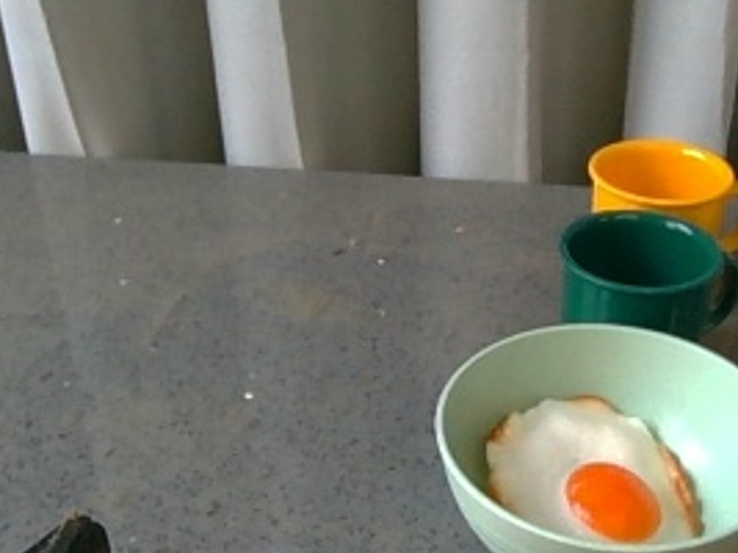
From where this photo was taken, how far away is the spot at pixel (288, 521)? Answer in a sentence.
In camera coordinates, the spot at pixel (288, 521) has a depth of 17 inches.

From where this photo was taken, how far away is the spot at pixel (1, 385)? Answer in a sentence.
In camera coordinates, the spot at pixel (1, 385) has a depth of 21 inches.

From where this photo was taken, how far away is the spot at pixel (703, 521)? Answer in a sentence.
In camera coordinates, the spot at pixel (703, 521) has a depth of 16 inches.

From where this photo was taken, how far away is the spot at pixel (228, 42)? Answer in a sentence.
In camera coordinates, the spot at pixel (228, 42) has a depth of 27 inches.

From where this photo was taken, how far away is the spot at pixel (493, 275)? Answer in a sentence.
In camera coordinates, the spot at pixel (493, 275) has a depth of 24 inches.

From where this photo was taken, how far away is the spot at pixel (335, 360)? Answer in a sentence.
In camera coordinates, the spot at pixel (335, 360) has a depth of 21 inches.

